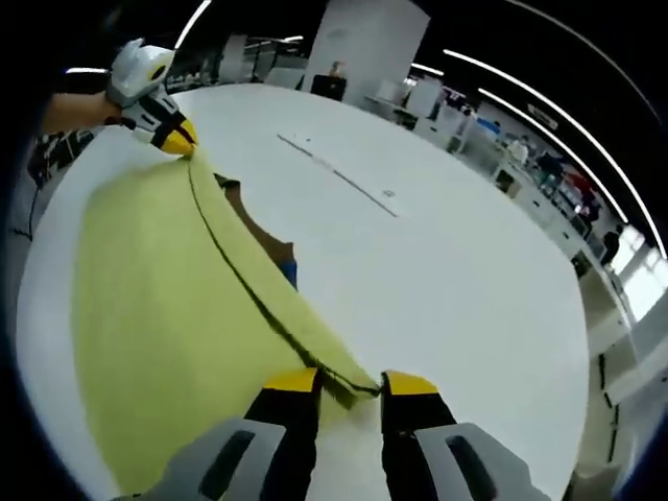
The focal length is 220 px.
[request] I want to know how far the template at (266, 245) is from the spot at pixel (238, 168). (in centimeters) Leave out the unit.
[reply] 16.3
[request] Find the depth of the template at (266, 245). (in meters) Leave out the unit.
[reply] 0.172
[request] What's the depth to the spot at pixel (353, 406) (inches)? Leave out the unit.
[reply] 4.6
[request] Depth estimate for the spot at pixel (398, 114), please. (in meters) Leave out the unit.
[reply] 2.282
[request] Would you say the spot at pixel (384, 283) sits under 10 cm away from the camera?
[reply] No.
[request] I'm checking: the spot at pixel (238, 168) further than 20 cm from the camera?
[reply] Yes.
